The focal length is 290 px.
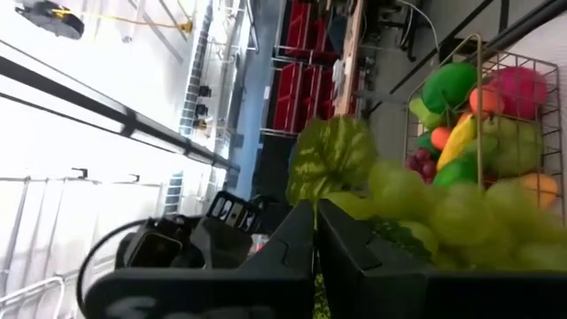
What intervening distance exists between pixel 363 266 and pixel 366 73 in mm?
4829

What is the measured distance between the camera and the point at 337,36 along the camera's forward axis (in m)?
3.123

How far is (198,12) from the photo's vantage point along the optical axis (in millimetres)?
4008

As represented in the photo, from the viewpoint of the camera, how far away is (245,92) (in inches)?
200.55

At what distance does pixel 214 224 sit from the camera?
291 mm

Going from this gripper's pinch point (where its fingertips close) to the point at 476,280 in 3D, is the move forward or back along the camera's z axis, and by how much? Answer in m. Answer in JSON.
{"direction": "back", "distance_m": 0.075}

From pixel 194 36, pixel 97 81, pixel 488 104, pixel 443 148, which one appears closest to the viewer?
pixel 488 104

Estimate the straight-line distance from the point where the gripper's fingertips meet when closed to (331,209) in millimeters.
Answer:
17

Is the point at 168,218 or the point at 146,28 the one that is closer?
the point at 168,218

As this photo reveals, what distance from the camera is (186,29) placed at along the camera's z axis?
13.104 ft

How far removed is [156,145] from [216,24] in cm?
294.0

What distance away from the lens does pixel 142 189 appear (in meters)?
3.636

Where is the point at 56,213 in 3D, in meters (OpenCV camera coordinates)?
(-2.011, 0.465, 2.499)

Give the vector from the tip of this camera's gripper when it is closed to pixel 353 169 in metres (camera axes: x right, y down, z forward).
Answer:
(0.024, -0.014, 0.033)

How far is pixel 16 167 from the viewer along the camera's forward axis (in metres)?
2.101

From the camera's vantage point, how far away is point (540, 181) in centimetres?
34.4

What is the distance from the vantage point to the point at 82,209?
2.770 m

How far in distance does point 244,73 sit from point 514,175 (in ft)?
16.892

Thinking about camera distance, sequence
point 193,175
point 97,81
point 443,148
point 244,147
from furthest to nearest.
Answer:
1. point 244,147
2. point 193,175
3. point 97,81
4. point 443,148

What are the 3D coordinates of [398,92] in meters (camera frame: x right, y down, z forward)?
(1.331, -0.804, 3.352)

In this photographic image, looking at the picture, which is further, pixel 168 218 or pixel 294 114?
pixel 294 114

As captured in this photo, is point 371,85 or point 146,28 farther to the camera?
point 371,85

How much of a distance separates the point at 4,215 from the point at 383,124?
12.628ft

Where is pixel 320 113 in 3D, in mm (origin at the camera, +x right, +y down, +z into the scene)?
(545, -725, 4405)

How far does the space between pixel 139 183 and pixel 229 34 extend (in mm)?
2926

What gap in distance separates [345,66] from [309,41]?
222.8 centimetres

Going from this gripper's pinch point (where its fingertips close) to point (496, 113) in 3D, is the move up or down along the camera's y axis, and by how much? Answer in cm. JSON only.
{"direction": "up", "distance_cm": 7.6}
